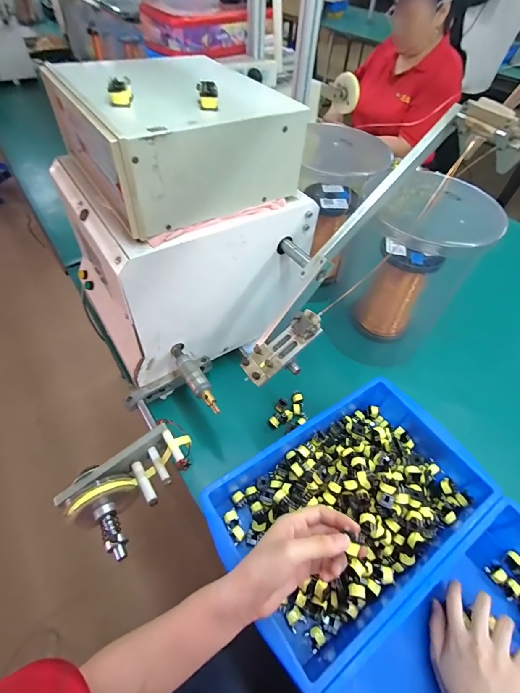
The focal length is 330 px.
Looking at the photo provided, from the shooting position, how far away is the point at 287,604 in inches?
16.65

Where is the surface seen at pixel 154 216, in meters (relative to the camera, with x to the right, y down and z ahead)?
(-0.123, -0.151, 0.390)

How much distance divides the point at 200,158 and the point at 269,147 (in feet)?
0.31

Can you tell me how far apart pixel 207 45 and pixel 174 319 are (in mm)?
674

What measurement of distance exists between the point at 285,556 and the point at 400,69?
154.5 cm

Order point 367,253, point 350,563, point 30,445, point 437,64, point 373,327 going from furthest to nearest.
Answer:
point 30,445, point 437,64, point 373,327, point 367,253, point 350,563

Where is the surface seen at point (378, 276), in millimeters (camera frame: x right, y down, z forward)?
(237, -140, 667)

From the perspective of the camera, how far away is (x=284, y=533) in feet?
1.09

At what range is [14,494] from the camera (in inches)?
59.75

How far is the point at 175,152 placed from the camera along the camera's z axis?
35.7 cm

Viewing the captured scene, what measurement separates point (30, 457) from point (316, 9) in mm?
1903

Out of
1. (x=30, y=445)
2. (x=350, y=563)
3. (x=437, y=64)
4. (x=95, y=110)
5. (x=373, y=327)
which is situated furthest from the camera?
(x=30, y=445)

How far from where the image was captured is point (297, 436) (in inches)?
19.82

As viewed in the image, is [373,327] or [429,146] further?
[373,327]

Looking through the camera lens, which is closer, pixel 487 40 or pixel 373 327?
pixel 373 327

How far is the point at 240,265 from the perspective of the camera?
50.0cm

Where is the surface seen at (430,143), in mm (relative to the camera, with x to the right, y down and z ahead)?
(226, -269, 441)

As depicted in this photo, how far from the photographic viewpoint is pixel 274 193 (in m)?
0.47

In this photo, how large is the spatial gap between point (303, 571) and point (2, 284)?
1705 millimetres

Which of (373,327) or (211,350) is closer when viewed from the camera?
(211,350)

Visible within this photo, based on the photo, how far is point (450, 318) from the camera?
1070mm

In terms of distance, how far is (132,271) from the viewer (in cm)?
40.2

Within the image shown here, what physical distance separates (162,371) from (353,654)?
1.454 feet
